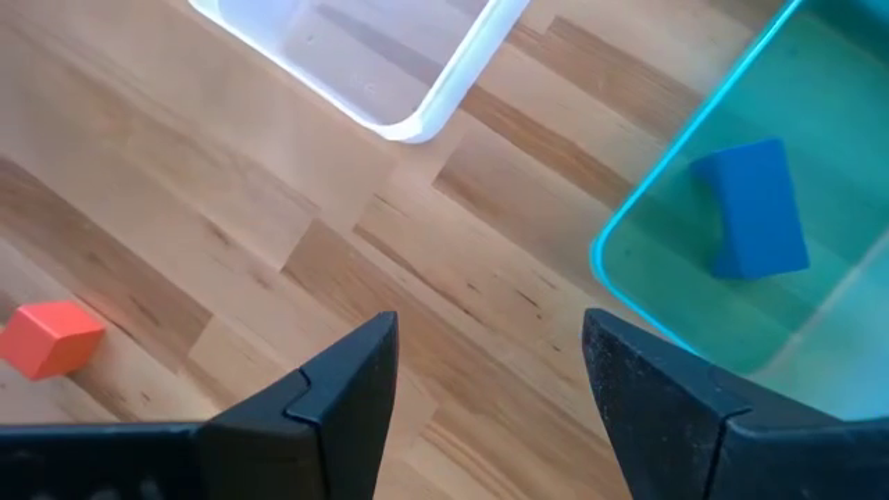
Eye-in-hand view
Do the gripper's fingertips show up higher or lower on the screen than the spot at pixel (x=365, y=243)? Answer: The gripper's fingertips are lower in the photo.
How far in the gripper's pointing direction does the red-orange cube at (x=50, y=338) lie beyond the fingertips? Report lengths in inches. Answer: 4.5 inches or so.
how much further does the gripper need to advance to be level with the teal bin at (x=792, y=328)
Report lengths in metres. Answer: Something like 0.109 metres.
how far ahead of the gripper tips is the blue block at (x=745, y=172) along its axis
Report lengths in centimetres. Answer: Something like 10.7 centimetres.
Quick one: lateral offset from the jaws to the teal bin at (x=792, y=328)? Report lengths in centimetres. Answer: I'd say 16.7 centimetres to the right.
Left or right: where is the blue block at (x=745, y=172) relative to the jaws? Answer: I'd say right.
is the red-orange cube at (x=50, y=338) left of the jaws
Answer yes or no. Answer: Yes.
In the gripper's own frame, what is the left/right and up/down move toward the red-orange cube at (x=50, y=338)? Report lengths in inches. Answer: Move 9.0 inches to the left and 2.9 inches down.
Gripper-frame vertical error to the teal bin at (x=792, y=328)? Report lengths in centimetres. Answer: The up/down offset of the teal bin at (x=792, y=328) from the tool axis, in the end effector's frame, is 6.4 centimetres down.
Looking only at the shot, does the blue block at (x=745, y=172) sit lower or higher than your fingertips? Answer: In the shot, the blue block at (x=745, y=172) appears higher than the fingertips.
